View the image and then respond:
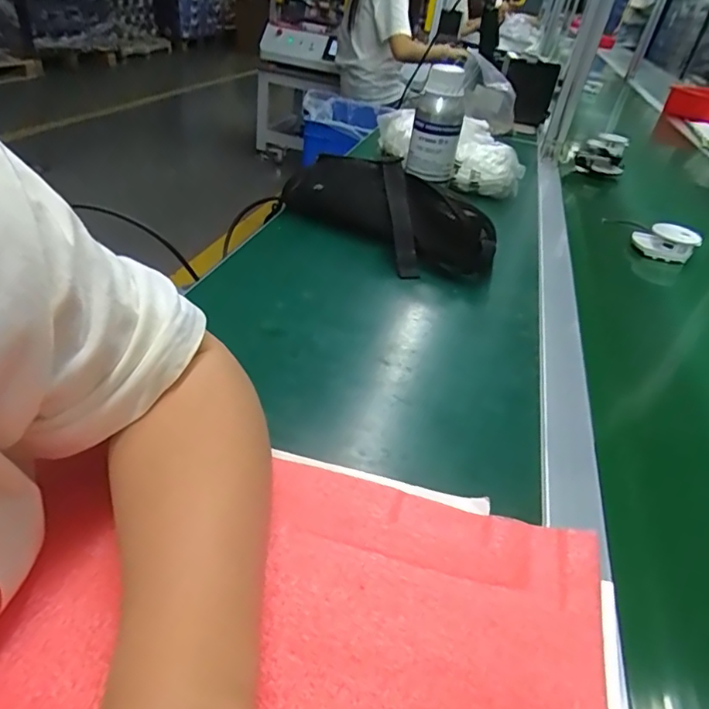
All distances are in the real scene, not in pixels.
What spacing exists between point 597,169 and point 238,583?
1124 millimetres

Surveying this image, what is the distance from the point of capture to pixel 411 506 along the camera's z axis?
1.050ft

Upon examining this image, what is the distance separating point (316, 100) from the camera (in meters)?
2.04

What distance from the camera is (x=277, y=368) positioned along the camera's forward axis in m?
0.43

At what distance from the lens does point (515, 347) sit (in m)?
0.50

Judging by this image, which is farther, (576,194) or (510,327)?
(576,194)

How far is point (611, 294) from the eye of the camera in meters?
0.82

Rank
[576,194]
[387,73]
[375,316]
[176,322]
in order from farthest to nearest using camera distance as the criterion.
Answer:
[387,73] → [576,194] → [375,316] → [176,322]

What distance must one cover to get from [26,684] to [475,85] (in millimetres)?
1293

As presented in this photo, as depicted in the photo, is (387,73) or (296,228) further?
(387,73)

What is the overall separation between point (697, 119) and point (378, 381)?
5.923ft

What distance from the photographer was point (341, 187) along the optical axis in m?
0.68

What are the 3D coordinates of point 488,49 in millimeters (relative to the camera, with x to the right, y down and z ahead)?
(327, -749, 1285)

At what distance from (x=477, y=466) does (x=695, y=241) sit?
0.57 m

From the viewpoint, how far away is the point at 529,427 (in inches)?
16.04

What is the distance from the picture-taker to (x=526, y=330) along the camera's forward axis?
20.84 inches

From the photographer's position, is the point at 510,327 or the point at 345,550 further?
the point at 510,327

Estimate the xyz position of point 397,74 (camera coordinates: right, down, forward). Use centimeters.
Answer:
(18.1, -118.2, 221.3)

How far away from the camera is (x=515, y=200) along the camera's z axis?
0.84 metres

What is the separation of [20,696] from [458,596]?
0.668 ft

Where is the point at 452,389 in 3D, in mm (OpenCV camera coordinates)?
(82, 30, 440)

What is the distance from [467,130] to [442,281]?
43.3cm

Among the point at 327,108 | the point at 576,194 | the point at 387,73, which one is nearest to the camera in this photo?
the point at 576,194
